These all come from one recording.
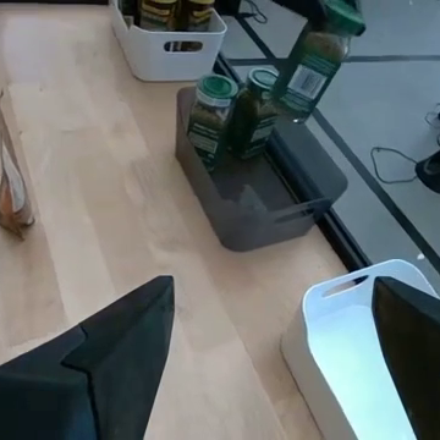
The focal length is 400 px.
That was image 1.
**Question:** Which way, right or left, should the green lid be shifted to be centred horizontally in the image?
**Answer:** left

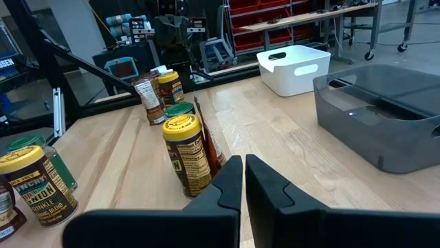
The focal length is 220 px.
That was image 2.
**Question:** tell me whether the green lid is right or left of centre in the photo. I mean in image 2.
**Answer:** left

